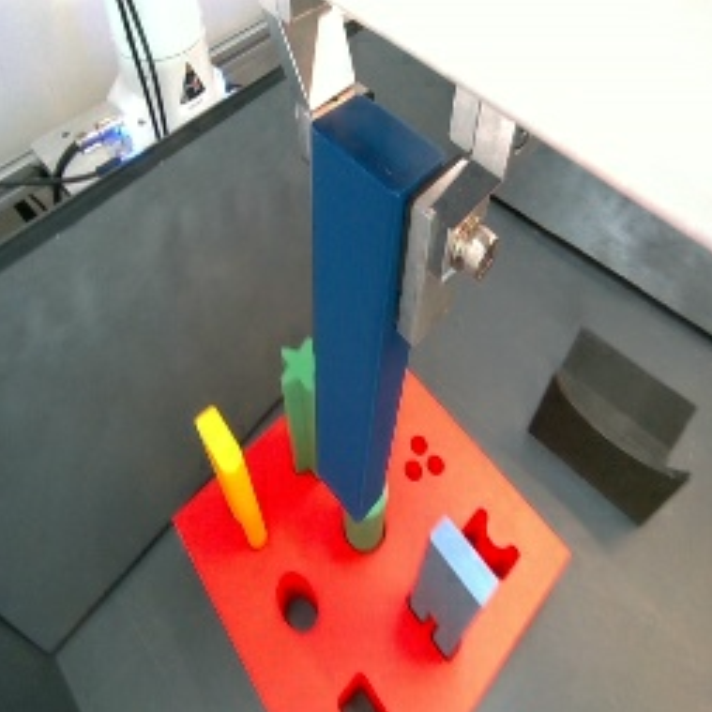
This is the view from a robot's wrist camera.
between the blue bar at [358, 310] and the surface at [431, 226] which is further from camera
Options: the blue bar at [358, 310] | the surface at [431, 226]
Answer: the blue bar at [358, 310]
Of the surface at [575, 327] and the surface at [440, 420], which has the smaller depth?
Options: the surface at [575, 327] | the surface at [440, 420]
Answer: the surface at [440, 420]
In the actual world, the surface at [431, 226] is how far from the blue bar at [358, 310]?
Options: 0.063 m | 0.042 m | 0.145 m | 0.096 m
Answer: 0.042 m
Give me the direct distance from the surface at [440, 420] to the surface at [575, 327].
Options: 0.157 m | 0.231 m | 0.341 m
Answer: 0.231 m
I need to know if the surface at [52, 308] is closer than 0.5 m to the camera.
Options: Yes | No
Answer: Yes
Depth to the surface at [282, 128], please.
Options: 0.468 m | 0.320 m
Answer: 0.468 m
camera to the surface at [122, 586] distance pls
Options: 0.748 m | 0.194 m | 1.470 m | 0.381 m
Answer: 0.381 m
distance camera the surface at [617, 530]
Options: 0.276 m | 0.615 m | 0.412 m | 0.185 m
Answer: 0.412 m
